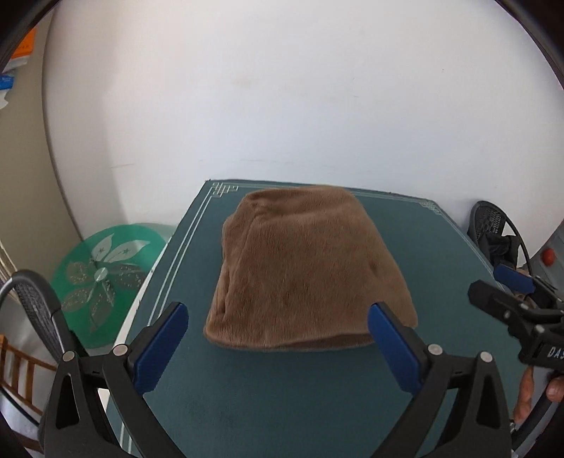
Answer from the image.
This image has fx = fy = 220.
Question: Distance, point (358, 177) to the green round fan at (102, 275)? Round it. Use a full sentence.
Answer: In the real scene, point (358, 177) and the green round fan at (102, 275) are separated by 81 centimeters, point to point.

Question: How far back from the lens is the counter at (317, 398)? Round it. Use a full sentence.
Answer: From where the picture was taken, the counter at (317, 398) is about 20 centimeters away.

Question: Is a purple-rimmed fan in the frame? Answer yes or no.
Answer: no

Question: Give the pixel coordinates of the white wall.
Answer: (282, 88)

